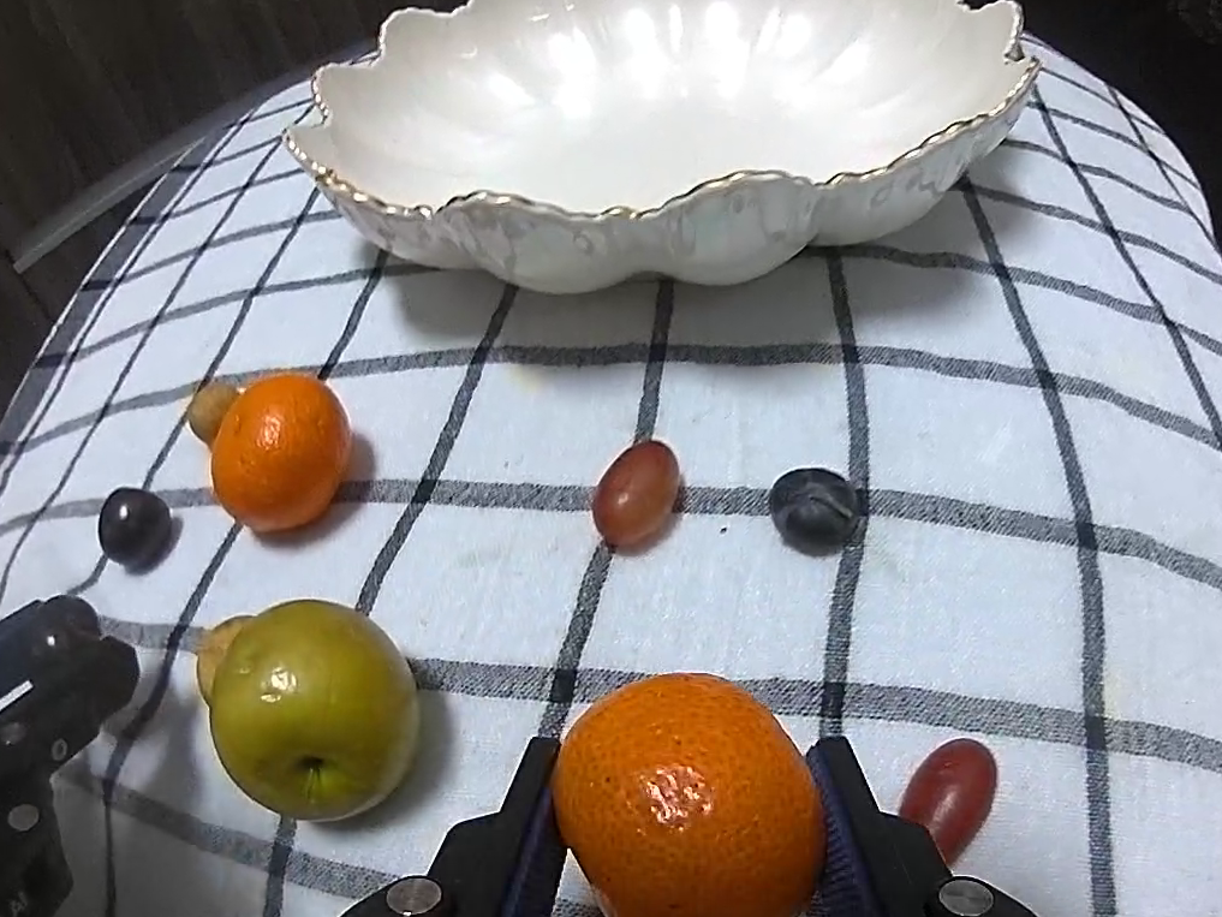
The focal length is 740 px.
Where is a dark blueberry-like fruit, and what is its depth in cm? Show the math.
Location: (812, 508)
Opposite edges: (768, 511), (858, 511)
Apparent size = 858 - 768 = 90 px
Physical size: about 2.2 cm
Depth = focal length * physical size / apparent size = 740 * 2.2 / 90 = 18.1 cm
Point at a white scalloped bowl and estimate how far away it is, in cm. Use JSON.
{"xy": [677, 236], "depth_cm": 17.6}
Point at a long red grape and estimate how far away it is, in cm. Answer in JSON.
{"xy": [949, 789], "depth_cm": 13.7}
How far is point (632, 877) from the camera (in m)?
0.092
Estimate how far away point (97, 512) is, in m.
0.215
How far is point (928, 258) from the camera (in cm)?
23.5
